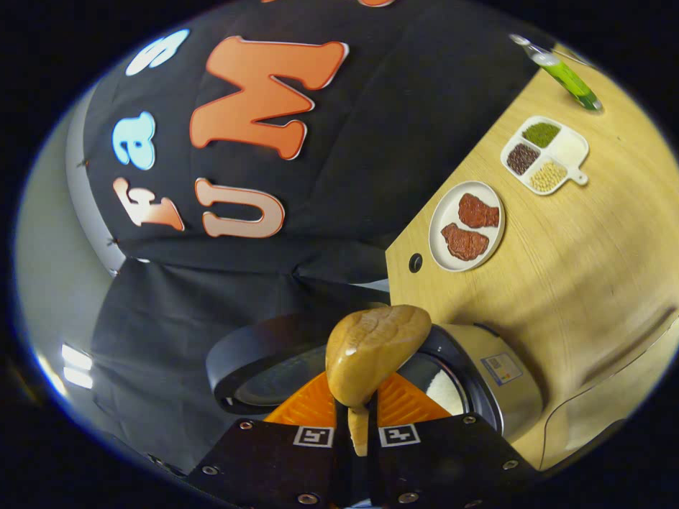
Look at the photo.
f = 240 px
i need the depth for the spot at <473, 419>
(Unit: centimetres)
5.6
From the camera, how far is the spot at <289, 142>? (Unit: centimetres)
49.5
Measured from the camera, is the spot at <443, 175> farther than the spot at <504, 398>?
yes
Which one is more distant from the lens: the spot at <279, 258> or the spot at <429, 152>?
spot at <279, 258>
How far is the spot at <429, 152> to the spot at <443, 175>? (Unit: centimetres)
9.7
Tell me the distance from the camera to the spot at <411, 419>. (Unit: centimetres)
7.1
